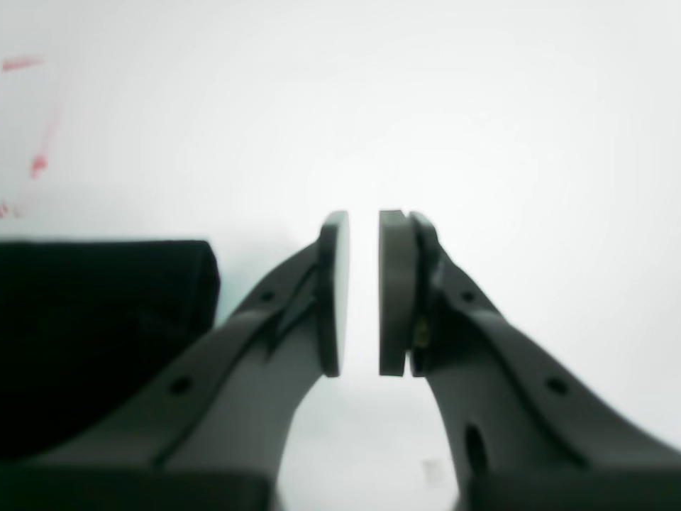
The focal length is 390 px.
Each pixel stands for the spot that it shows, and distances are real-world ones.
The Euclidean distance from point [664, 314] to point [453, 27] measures 229 millimetres.
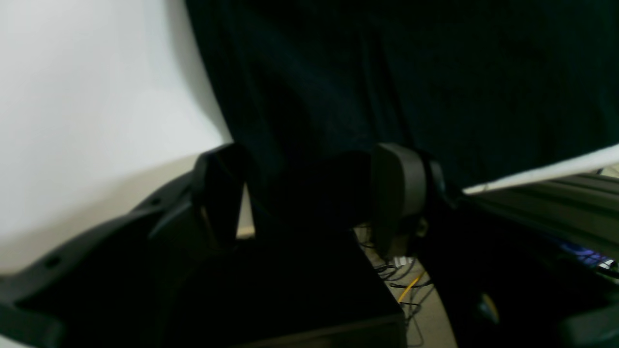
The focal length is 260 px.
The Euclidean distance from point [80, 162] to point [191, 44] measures 66 millimetres.
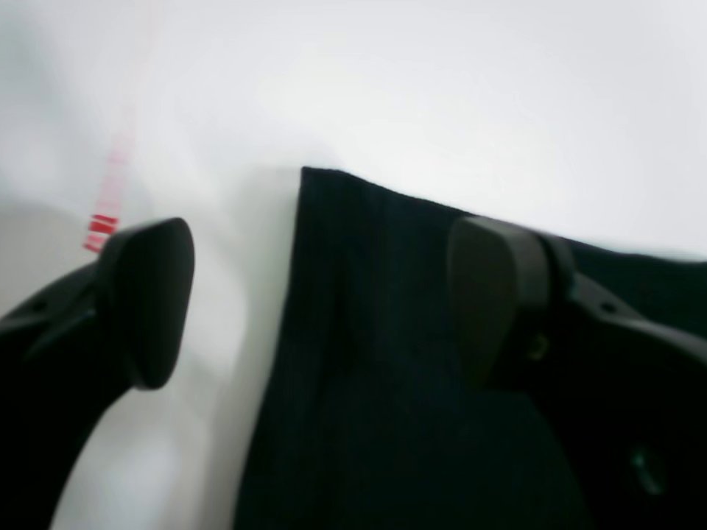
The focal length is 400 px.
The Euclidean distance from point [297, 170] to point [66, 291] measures 106 millimetres.
